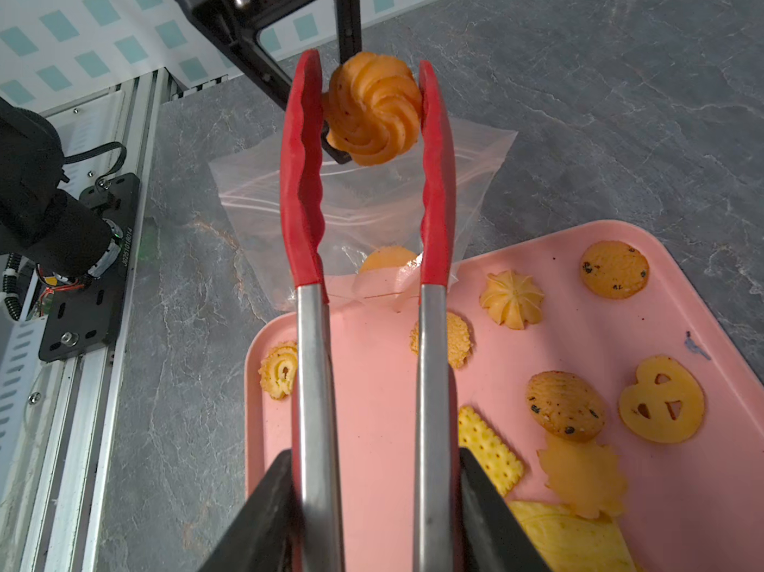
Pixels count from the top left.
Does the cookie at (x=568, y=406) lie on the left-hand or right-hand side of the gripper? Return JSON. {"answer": "right"}
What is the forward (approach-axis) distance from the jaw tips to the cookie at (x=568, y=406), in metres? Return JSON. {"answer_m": 0.10}
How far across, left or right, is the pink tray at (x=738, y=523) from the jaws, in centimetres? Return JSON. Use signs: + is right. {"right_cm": 18}
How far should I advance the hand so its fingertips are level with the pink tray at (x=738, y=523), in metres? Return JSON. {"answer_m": 0.05}
